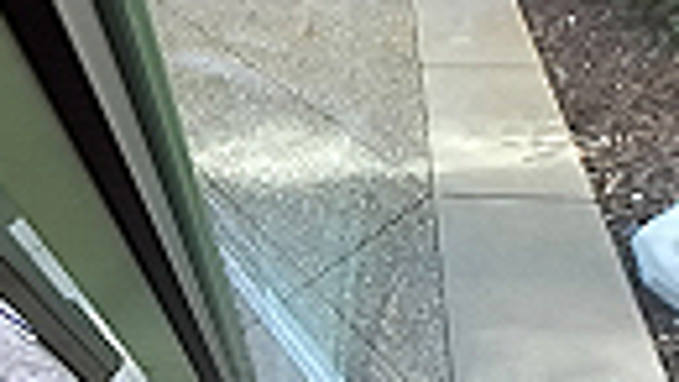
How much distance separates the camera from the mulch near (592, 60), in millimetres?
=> 1810 millimetres
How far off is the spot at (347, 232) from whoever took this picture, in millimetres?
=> 1265 millimetres
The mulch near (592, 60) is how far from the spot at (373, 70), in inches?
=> 32.6 inches
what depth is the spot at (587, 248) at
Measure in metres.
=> 1.465 metres
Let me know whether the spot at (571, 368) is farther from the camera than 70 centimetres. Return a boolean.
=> true
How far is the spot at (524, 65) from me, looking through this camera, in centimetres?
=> 181.3 centimetres
